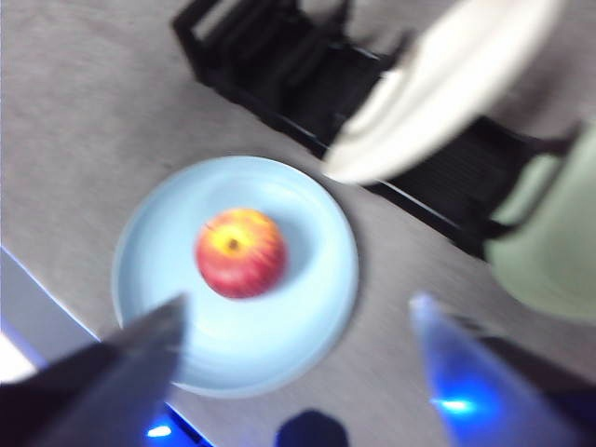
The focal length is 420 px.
(1) How close are the fingertips to the blue plate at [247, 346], distance-wise?
Solution: 23.0 cm
(2) How far are the gripper fingertips from the apple?
Solution: 17.8 cm
